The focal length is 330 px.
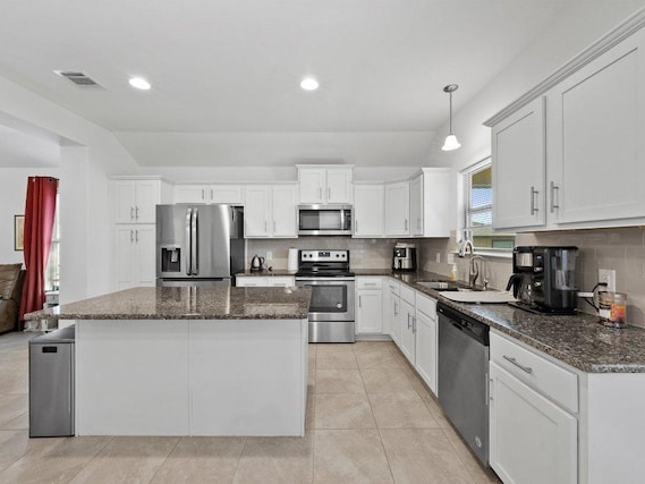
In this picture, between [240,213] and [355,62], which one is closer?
[355,62]

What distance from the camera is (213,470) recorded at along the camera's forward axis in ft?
6.21

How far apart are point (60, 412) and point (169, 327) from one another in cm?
91

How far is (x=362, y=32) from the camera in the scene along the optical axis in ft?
7.58

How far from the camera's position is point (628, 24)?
128cm

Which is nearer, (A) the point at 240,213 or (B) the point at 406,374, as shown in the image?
(B) the point at 406,374

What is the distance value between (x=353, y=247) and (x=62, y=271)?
3707 mm

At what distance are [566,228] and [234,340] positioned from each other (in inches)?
79.0

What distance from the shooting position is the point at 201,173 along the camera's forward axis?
16.3 feet

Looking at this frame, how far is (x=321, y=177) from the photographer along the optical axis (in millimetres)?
4547

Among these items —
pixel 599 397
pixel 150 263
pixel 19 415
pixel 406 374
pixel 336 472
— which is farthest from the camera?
pixel 150 263

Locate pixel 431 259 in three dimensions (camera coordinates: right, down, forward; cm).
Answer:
(146, 23, 446)

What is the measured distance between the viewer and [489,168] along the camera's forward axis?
3225 mm

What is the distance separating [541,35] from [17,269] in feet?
22.4

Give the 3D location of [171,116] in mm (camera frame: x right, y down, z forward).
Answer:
(-1753, -1464, 3848)

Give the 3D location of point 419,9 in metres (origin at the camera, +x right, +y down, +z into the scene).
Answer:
(0.61, -1.45, 2.08)

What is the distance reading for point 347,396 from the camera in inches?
112

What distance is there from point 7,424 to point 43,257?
350 centimetres

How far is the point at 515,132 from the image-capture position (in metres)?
2.06

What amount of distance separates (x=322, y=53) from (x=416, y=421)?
2863 mm

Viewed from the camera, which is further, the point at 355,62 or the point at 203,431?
the point at 355,62

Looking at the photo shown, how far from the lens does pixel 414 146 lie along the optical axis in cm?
463

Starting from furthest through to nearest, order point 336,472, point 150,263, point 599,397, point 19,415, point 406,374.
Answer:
point 150,263 → point 406,374 → point 19,415 → point 336,472 → point 599,397
